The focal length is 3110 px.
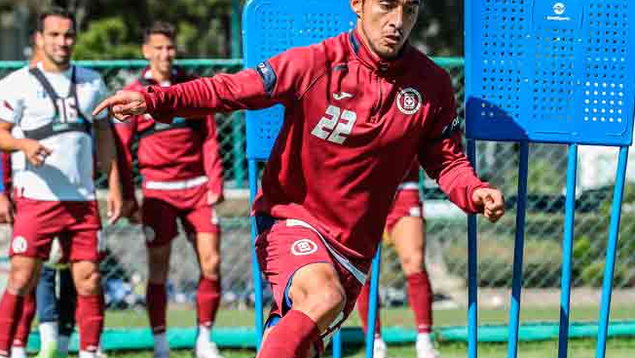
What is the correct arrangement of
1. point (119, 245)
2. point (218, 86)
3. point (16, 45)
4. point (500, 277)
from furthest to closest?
1. point (16, 45)
2. point (500, 277)
3. point (119, 245)
4. point (218, 86)

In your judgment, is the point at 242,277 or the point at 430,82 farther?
the point at 242,277

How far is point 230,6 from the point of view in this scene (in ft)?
236

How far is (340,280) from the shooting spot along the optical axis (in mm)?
11449

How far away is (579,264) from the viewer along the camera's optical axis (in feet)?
108

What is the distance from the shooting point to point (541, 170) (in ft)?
116

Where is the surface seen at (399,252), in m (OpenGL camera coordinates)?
(0.59, -0.52, -22.27)

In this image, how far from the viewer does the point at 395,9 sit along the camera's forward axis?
11.3m

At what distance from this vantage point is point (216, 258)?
2189cm

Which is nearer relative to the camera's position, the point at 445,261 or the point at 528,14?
the point at 528,14

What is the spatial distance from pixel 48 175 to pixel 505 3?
778 centimetres

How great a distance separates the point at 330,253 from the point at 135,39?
55.4 metres

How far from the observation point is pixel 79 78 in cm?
1980

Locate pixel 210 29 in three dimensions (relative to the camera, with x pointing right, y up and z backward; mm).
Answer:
(-2620, 3661, -76571)

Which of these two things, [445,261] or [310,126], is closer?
[310,126]

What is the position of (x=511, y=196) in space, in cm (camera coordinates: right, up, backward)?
(206, -19, -3295)

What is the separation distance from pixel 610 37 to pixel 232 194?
1548 cm

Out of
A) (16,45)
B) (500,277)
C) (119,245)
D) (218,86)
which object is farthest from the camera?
(16,45)

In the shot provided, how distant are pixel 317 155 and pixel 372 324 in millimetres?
3018

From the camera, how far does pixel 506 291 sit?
3375 centimetres

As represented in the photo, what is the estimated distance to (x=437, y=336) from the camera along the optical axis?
950 inches

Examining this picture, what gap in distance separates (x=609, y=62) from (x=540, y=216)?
17413 mm

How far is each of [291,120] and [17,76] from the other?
828cm
